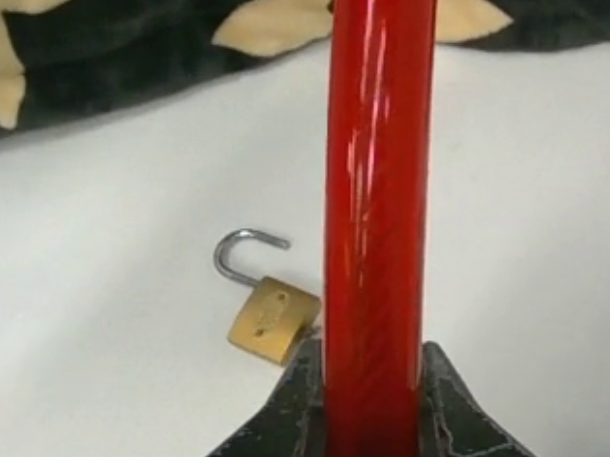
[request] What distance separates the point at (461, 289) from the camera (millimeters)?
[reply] 389 mm.
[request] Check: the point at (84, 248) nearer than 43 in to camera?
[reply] Yes.
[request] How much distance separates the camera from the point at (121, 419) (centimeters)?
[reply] 40.3 cm.
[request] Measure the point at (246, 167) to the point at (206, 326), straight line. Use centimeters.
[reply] 9.2 cm.
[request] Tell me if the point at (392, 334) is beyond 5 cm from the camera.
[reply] Yes.
